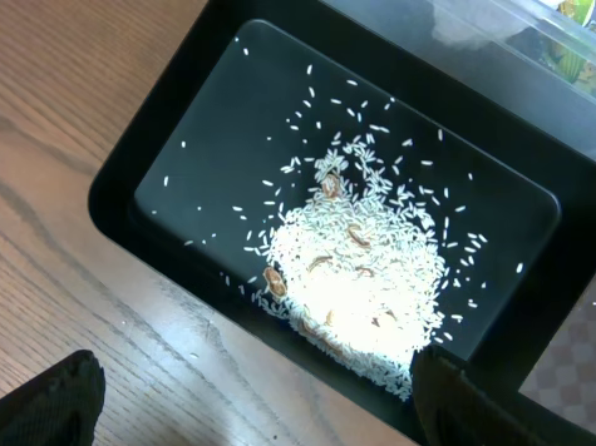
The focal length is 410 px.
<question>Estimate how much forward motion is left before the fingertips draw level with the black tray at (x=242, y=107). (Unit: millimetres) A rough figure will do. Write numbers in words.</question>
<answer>two hundred seventeen millimetres</answer>
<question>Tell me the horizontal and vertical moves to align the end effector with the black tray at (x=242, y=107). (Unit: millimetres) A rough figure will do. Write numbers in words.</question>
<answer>left: seven millimetres / up: twenty-three millimetres</answer>
